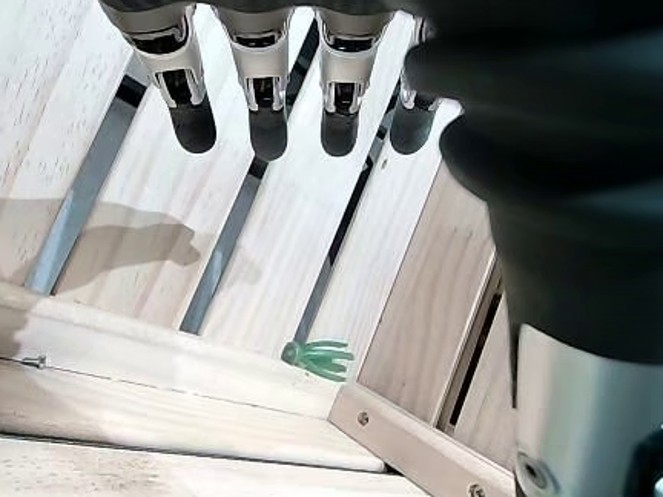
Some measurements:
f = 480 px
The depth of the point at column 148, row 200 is 22.2 centimetres.
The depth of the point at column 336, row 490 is 18.9 centimetres.
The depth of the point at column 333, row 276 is 30.4 centimetres.
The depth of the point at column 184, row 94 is 14.2 centimetres.
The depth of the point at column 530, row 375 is 6.5 centimetres.
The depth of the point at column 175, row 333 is 23.6 centimetres.
